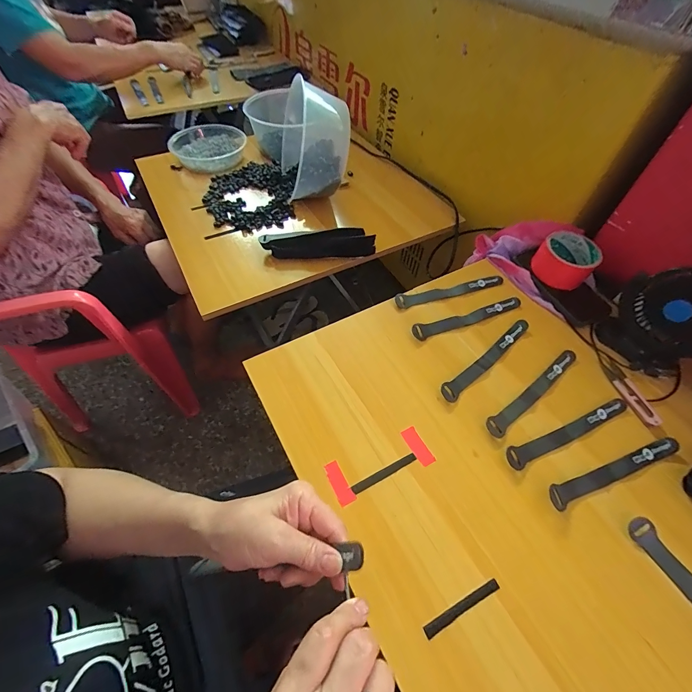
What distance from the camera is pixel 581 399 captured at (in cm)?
45.6

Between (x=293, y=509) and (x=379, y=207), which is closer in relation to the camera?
(x=293, y=509)

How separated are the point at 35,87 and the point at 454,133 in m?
1.273

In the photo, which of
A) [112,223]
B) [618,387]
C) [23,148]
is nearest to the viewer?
[618,387]

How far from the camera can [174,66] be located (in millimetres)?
1079

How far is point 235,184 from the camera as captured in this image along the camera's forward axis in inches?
33.07

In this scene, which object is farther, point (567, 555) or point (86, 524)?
point (567, 555)

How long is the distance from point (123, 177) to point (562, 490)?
1887 millimetres

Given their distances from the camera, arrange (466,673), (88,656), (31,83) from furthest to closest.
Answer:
1. (31,83)
2. (466,673)
3. (88,656)

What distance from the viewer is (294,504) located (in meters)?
0.281

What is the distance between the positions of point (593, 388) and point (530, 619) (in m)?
0.296

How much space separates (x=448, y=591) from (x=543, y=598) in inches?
3.58

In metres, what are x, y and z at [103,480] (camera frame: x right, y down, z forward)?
(-0.246, 0.137, 0.347)

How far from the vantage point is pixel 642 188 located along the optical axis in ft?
1.685

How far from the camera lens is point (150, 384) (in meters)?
1.086

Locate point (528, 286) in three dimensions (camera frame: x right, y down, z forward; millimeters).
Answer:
(309, -100, 578)

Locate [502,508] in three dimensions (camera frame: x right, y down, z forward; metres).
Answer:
(0.172, 0.179, 0.375)

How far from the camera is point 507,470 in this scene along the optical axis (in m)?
0.399

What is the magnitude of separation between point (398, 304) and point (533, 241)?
0.278 m

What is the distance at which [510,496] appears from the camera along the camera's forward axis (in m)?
0.382

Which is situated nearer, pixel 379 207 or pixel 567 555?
pixel 567 555

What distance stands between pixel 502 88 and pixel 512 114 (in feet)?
0.168

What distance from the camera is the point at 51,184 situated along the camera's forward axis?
2.270 ft
